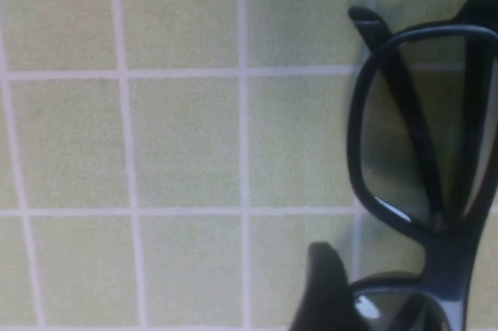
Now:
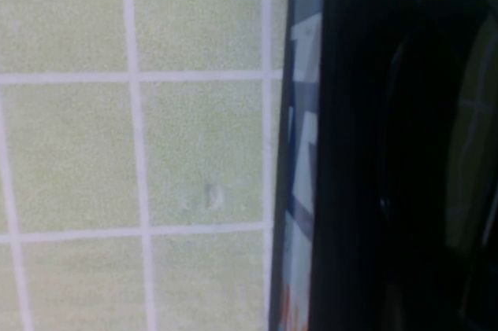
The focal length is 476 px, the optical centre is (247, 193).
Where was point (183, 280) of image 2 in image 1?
out of view
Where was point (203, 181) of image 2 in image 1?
out of view
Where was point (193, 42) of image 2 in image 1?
out of view
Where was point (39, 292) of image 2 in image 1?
out of view
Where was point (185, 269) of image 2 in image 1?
out of view
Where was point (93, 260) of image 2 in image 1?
out of view
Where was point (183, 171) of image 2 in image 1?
out of view
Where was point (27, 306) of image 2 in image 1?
out of view
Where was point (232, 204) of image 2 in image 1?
out of view
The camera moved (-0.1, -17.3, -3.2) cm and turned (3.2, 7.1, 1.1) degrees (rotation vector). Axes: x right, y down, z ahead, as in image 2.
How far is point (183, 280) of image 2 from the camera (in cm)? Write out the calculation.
Match in image 1: out of view, so can't triangulate
Depth ≈ 15.1 cm
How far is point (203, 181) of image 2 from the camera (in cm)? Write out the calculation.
Match in image 1: out of view, so can't triangulate
Depth ≈ 14.3 cm
